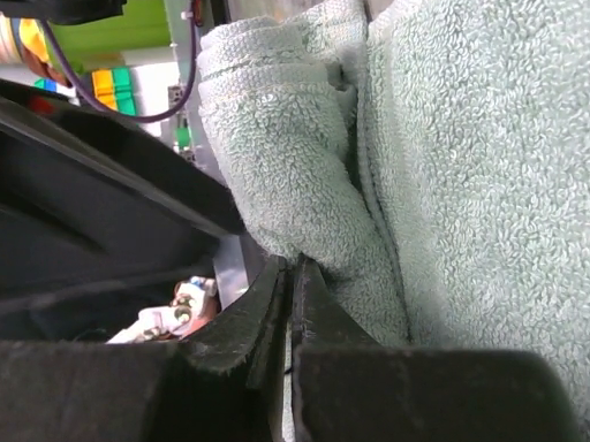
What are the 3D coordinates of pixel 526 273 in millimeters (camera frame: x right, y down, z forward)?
(48, 11, 93)

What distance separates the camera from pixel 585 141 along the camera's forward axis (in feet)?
0.243

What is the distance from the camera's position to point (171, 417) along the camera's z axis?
3.6 cm

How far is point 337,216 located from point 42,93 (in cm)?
12.5

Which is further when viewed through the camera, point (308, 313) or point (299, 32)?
point (299, 32)

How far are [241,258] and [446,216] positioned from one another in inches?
14.92

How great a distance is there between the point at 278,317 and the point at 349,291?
5.1cm

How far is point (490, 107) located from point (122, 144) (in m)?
0.162

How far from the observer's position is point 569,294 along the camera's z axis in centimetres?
8.4

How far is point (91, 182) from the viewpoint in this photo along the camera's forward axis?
0.132 m

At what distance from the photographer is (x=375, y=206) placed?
0.142 meters

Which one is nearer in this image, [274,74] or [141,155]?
[274,74]

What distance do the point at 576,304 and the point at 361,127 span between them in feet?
0.262

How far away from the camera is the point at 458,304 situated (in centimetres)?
11.5

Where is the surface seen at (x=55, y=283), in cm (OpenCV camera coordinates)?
(-7.1, 1.9, 13.7)

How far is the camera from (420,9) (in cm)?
10.6

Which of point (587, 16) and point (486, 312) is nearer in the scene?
point (587, 16)

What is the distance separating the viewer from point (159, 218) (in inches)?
5.23

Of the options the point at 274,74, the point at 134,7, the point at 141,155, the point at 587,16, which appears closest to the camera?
the point at 587,16

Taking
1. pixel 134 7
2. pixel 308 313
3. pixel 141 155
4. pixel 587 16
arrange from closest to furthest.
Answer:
1. pixel 587 16
2. pixel 308 313
3. pixel 141 155
4. pixel 134 7

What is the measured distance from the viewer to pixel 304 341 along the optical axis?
7.9 cm

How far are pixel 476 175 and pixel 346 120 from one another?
0.166ft

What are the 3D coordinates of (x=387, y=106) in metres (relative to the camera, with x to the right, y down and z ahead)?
(0.026, -0.033, 0.128)
